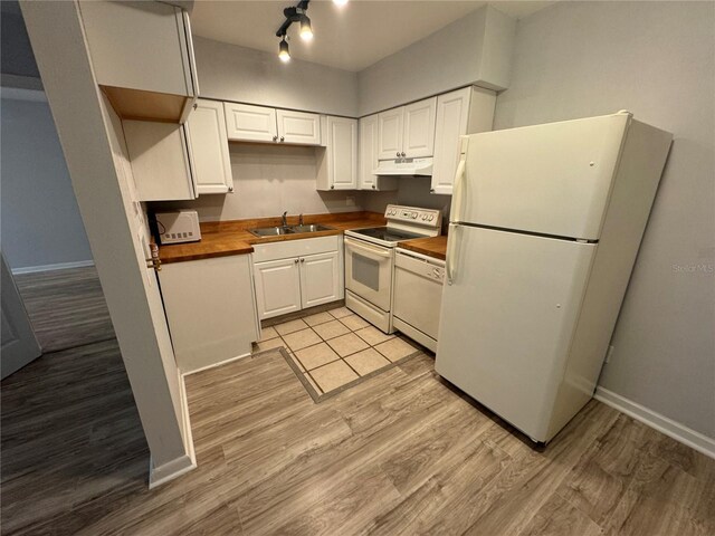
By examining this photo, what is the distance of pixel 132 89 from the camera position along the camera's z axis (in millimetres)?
1247

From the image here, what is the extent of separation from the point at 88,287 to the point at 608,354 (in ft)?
18.3

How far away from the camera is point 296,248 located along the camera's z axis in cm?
269

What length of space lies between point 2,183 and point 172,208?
3.56 meters

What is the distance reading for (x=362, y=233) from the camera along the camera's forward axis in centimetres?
283

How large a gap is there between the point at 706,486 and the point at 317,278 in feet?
8.98

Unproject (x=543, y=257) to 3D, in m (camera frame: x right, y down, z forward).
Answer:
(0.86, -0.05, 1.33)

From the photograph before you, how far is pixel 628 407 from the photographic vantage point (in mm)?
1800

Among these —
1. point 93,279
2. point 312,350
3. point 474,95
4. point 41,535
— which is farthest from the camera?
point 93,279

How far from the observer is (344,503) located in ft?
4.26

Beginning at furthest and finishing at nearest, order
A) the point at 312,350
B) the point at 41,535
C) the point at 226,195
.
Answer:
the point at 226,195, the point at 312,350, the point at 41,535

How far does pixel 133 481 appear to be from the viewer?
54.4 inches

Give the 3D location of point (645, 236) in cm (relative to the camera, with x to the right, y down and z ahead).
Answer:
(161, -18, 162)

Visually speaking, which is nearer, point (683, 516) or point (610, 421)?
point (683, 516)

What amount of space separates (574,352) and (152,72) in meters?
2.36

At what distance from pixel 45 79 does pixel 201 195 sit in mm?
1944

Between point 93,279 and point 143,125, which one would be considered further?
point 93,279

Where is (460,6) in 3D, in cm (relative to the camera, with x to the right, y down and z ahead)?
(66, -168, 185)

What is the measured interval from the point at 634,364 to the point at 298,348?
229 centimetres

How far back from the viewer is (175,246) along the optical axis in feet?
7.20

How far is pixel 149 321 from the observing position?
1.18 meters

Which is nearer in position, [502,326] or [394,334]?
[502,326]

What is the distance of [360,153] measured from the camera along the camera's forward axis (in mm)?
3186
